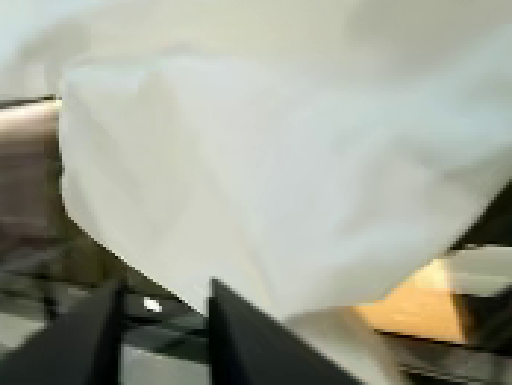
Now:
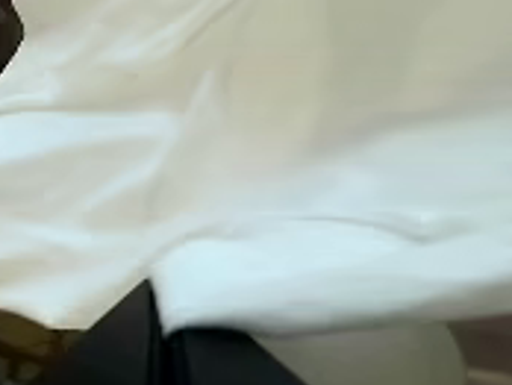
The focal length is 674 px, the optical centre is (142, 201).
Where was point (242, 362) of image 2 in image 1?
on the gripper
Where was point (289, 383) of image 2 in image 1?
on the gripper
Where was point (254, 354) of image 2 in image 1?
on the gripper
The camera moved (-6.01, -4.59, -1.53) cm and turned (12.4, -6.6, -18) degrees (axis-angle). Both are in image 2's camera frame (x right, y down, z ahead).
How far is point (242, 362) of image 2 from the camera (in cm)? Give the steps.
Same point in image 1: it moves with the camera, so can't triangulate
Estimated depth ≈ 12.2 cm
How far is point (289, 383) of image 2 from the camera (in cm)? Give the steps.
Same point in image 1: it moves with the camera, so can't triangulate
Estimated depth ≈ 11.2 cm
